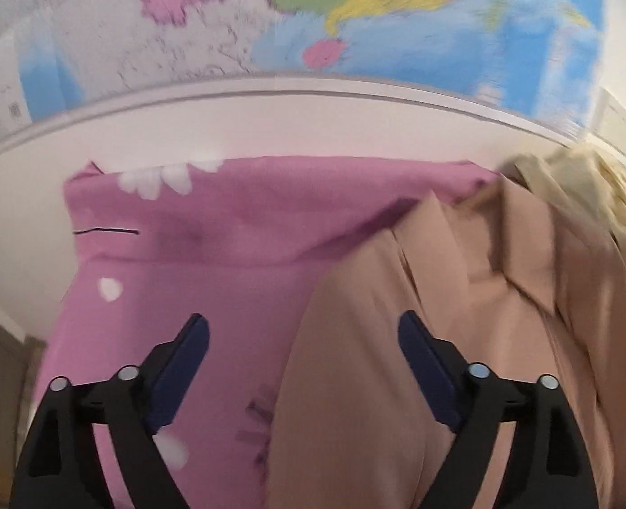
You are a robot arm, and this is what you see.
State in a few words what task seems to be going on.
Handling clothes or fabric
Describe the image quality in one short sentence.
The image is slightly soft and grainy, with fairly dim indoor lighting.
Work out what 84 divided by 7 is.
84 divided by 7 is 12.
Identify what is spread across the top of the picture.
It is a colorful map.
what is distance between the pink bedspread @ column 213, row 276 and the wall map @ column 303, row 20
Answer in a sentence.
A straight line from the pink bedspread @ column 213, row 276 to the wall map @ column 303, row 20 would be 253 millimetres long.
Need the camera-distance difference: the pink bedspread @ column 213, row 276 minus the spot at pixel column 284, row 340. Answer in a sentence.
The depth gap between the spot at pixel column 284, row 340 and the farther pink bedspread @ column 213, row 276 is 38 millimetres.
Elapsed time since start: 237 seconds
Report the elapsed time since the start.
The elapsed time is 237 seconds.
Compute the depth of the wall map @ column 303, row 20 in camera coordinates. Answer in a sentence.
By my estimate, the wall map @ column 303, row 20 is 177 millimetres from the camera.
